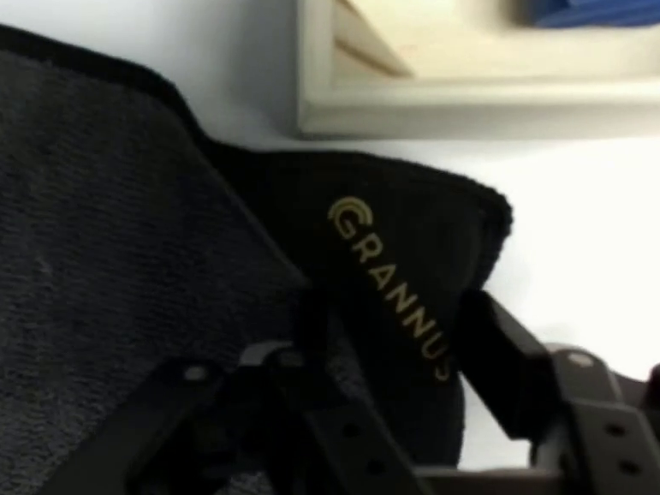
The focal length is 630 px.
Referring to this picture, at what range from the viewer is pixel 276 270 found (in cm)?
16.0

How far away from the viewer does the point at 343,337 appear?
0.530ft

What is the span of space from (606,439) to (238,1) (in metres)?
0.135

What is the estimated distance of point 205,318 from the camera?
6.31 inches

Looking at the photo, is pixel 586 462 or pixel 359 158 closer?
pixel 586 462

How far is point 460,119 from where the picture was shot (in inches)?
5.13

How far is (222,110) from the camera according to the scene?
169 mm

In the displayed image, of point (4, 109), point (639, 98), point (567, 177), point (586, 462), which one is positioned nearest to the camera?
point (586, 462)

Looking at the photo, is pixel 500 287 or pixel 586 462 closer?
pixel 586 462

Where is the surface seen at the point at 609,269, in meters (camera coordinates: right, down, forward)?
(0.077, 0.006, 0.182)

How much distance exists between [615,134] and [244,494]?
13.3 cm

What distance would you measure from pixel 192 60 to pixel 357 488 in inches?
4.92

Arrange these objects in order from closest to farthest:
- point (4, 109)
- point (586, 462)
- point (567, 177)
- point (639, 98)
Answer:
1. point (586, 462)
2. point (639, 98)
3. point (4, 109)
4. point (567, 177)

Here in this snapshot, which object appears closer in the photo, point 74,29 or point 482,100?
point 482,100

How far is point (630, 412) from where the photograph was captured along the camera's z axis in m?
0.105

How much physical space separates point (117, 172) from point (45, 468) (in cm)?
8.9

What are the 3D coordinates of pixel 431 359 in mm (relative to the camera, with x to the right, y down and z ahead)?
(25, 28, 161)

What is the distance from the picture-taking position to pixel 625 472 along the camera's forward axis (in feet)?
0.294

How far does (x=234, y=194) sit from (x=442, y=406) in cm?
7.6

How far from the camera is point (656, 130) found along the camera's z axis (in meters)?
0.171

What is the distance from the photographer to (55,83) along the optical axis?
0.524 feet

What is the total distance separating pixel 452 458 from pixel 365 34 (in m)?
0.113

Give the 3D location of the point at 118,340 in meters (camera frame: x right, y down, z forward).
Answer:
(-0.056, 0.025, 0.161)
